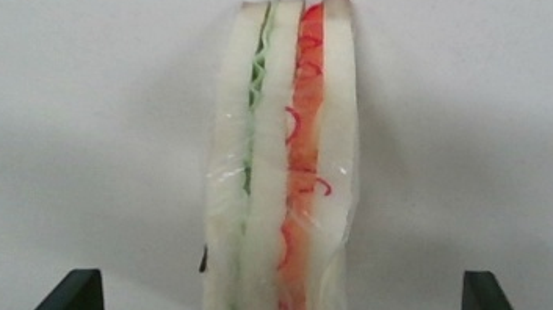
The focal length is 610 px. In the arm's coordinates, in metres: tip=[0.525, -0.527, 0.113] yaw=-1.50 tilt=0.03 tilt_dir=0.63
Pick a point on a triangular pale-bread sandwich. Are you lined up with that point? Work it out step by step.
Triangular pale-bread sandwich: pixel (278, 202)
Where the gripper would land: (295, 236)
Gap right in the image: about -0.006 m
Gap up in the image: about 0.009 m
Image right, in the arm's axes = (cos(yaw), sin(yaw)) = (cos(-1.50), sin(-1.50)) = (0.071, -0.997)
Image up, in the arm's axes = (-sin(yaw), cos(yaw)) = (0.997, 0.071)
Move = gap right * image right + gap up * image up = -0.006 * (0.071, -0.997) + 0.009 * (0.997, 0.071) = (0.009, 0.007) m
Goal = tip + move = (0.525, -0.527) + (0.009, 0.007) = (0.534, -0.520) m
Length of the move = sqrt(0.009^2 + 0.007^2) = 0.011 m
Lined up (within 0.02 m)? 0.011 < 0.02, so yes
